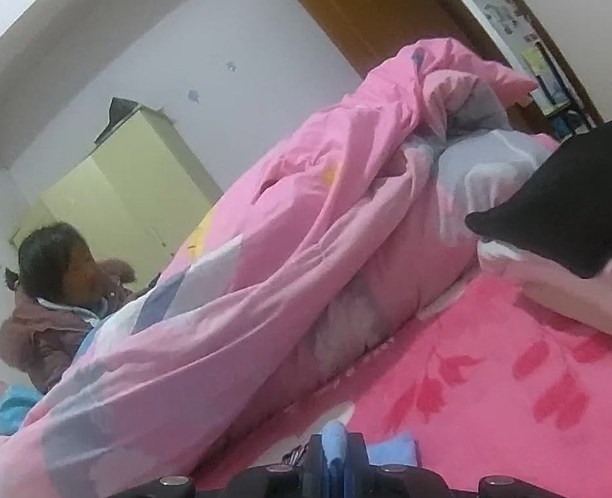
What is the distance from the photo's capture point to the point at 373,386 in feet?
2.021

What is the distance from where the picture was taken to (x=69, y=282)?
109.0 centimetres

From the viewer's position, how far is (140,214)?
2305 millimetres

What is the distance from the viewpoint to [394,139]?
0.777m

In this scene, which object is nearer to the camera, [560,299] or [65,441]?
[560,299]

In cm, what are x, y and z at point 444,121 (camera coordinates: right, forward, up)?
(24.3, 82.8, 23.5)

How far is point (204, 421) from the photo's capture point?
2.046 ft

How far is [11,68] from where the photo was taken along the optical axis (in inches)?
97.43

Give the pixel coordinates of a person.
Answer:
[55,300]

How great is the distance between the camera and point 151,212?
7.562ft

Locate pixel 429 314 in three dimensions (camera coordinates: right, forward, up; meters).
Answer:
(0.184, 0.701, -0.095)

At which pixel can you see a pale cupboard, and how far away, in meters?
(127, 190), 2.296 meters

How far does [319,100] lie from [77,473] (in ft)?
7.500

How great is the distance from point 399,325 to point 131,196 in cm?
190.9

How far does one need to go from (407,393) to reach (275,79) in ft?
7.630

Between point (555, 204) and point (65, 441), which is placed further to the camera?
point (65, 441)

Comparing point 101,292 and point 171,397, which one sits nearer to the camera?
point 171,397

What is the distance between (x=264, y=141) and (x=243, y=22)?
2.365 feet

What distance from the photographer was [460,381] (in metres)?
0.485
